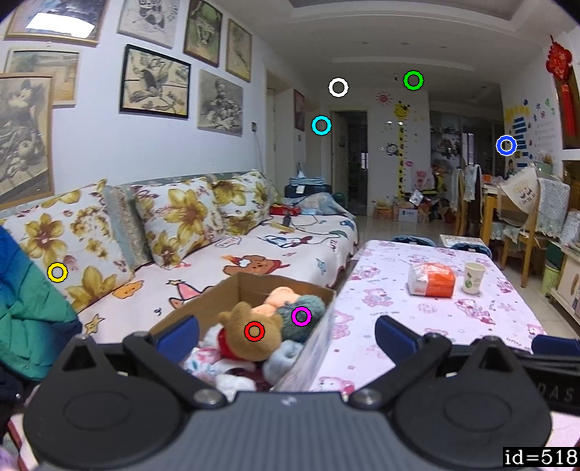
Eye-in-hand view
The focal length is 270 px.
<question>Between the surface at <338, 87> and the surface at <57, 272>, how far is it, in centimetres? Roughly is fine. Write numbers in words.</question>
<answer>Four hundred thirteen centimetres</answer>
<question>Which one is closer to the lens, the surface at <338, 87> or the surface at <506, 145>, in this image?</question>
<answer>The surface at <506, 145></answer>
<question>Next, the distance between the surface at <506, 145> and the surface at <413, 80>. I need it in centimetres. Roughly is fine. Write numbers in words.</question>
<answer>One hundred fifty-one centimetres</answer>
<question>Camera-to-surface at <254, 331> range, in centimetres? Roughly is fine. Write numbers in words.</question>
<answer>Thirty-two centimetres</answer>
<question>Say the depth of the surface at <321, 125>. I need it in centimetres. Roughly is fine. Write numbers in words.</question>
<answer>Three hundred fifty-five centimetres</answer>
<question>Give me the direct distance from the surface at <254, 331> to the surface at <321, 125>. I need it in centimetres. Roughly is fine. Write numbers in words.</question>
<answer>Three hundred eighty-one centimetres</answer>
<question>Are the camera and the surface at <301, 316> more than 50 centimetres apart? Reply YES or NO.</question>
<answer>NO</answer>
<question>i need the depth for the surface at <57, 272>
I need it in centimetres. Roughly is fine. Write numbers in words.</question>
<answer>Fifty-six centimetres</answer>
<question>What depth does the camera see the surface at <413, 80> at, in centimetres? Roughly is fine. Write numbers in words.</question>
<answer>Two hundred eighty-two centimetres</answer>
